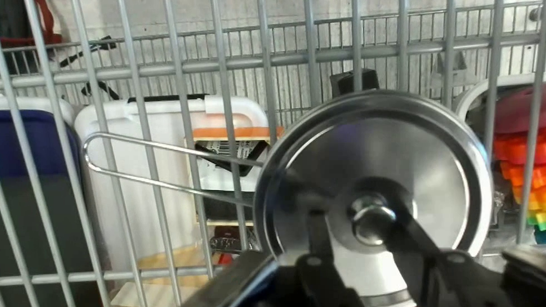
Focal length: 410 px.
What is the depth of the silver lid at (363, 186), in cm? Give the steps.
Real span ≈ 10.4 cm
Opposite edges: (278, 141), (480, 247)
Apparent span = √((480 - 278)² + (247 - 141)²) = 228 px
Depth = focal length × real span / apparent span = 410 × 10.4 / 228 = 18.7 cm
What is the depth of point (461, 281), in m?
0.11
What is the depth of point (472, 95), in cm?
62.2
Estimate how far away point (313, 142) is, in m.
0.18
